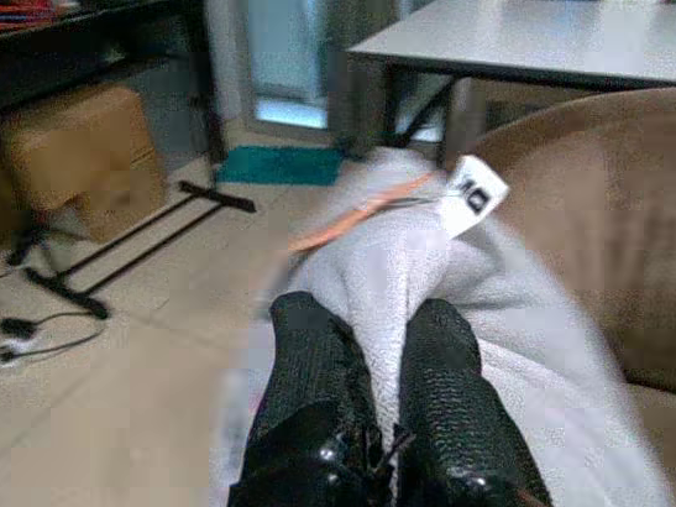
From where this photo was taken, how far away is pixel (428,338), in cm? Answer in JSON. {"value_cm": 7.0}
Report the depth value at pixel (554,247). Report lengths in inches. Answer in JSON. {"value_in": 23.5}
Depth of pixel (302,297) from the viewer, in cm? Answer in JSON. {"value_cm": 8.4}
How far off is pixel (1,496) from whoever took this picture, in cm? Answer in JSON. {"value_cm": 92.9}
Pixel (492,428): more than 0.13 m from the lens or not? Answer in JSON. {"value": false}
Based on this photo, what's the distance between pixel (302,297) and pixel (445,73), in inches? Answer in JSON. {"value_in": 33.0}
